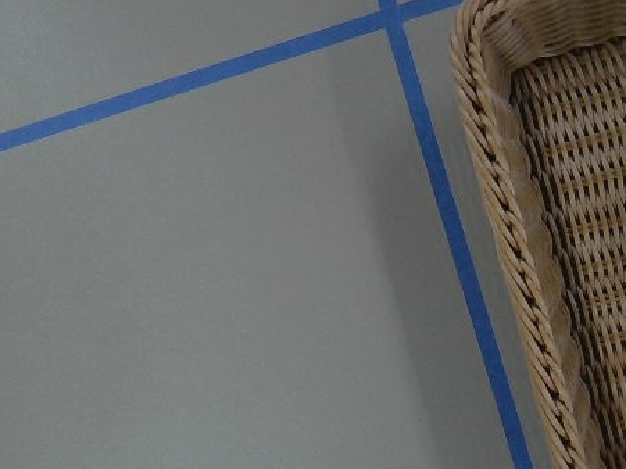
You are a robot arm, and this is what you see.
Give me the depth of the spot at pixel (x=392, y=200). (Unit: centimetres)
about 36.6 centimetres
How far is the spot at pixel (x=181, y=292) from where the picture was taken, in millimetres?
about 377 millimetres
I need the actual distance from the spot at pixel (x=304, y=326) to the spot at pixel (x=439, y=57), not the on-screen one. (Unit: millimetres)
about 170 millimetres
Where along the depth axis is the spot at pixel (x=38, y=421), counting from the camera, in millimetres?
about 384 millimetres
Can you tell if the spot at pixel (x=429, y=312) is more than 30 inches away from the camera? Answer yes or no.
no
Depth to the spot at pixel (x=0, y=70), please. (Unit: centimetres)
about 38.5 centimetres
